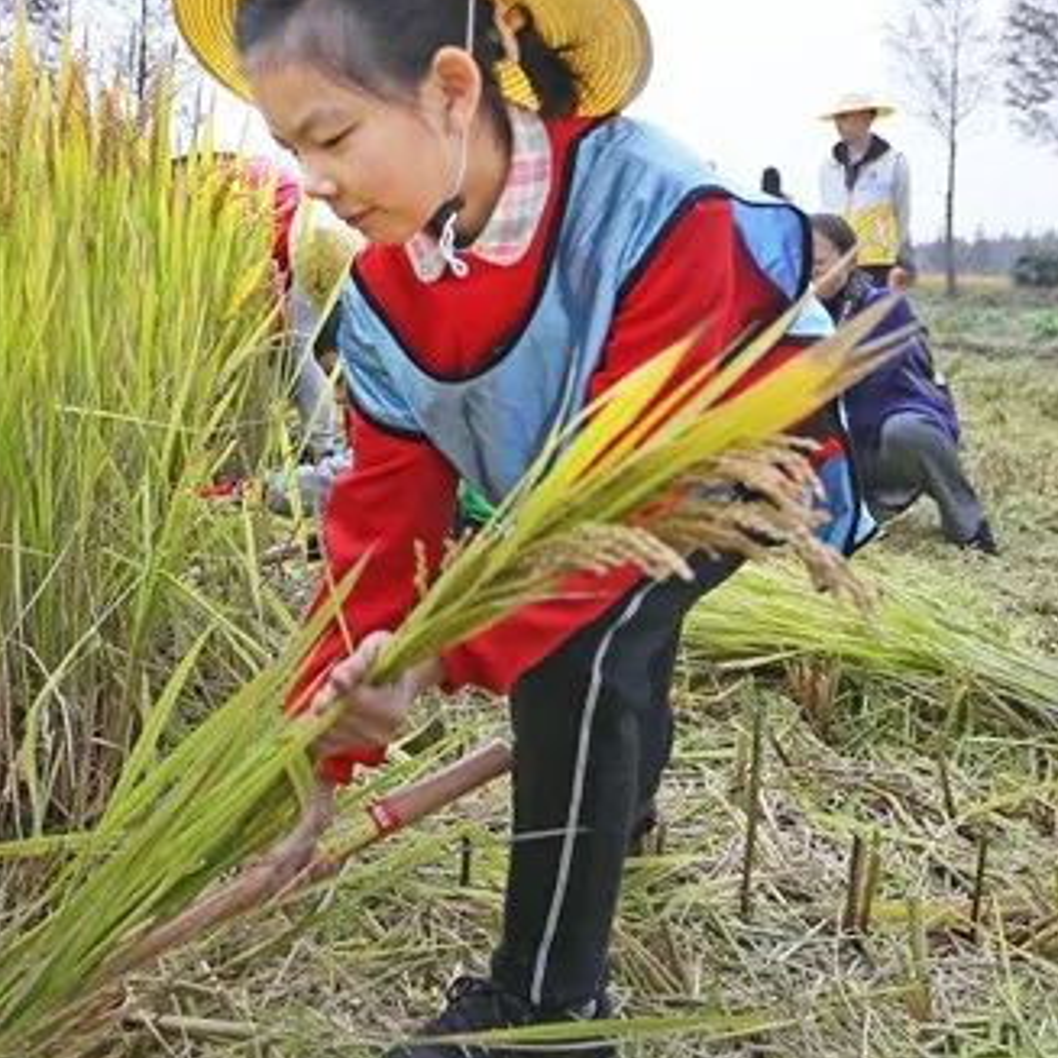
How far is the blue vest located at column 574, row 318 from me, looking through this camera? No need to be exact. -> 1.56 metres
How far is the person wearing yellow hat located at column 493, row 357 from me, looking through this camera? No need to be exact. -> 1.59 metres
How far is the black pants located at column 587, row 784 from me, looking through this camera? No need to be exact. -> 1.50 metres
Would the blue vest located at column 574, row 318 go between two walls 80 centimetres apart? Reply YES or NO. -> YES
